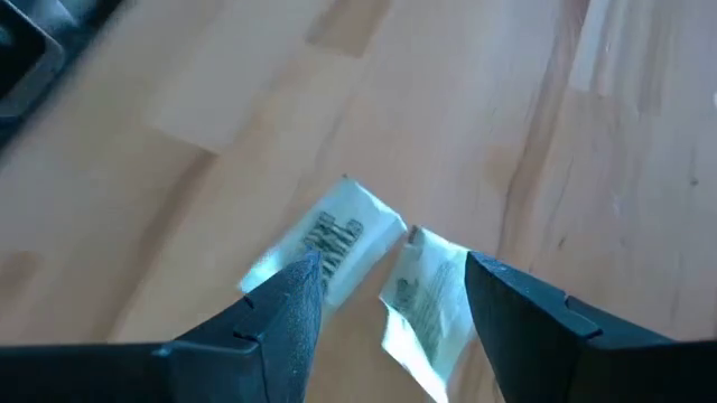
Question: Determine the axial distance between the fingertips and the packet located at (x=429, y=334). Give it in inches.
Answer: 0.4

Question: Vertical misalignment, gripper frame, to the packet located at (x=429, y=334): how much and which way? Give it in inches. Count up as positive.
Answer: -1.4

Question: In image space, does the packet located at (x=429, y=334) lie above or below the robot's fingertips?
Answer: below

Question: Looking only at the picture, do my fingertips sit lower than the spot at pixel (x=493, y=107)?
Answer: yes

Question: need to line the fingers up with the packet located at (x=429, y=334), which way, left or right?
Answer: right

